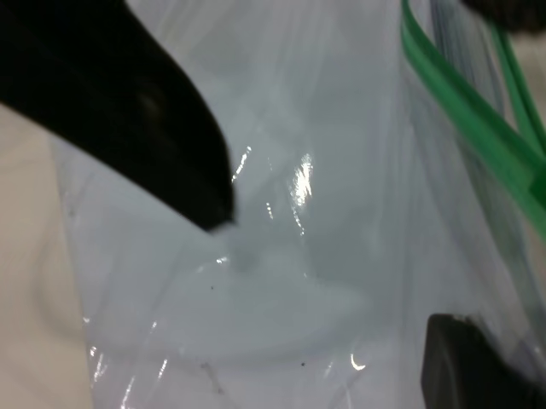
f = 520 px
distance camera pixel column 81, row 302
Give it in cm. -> 24.9 cm.
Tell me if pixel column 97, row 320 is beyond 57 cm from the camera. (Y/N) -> N.
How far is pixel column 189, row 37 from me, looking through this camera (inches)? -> 10.8 in.
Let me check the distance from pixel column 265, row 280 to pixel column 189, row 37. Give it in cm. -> 14.5 cm.
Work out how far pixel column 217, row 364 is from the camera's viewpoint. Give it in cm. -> 21.7 cm.
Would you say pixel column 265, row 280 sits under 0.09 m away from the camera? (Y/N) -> N.
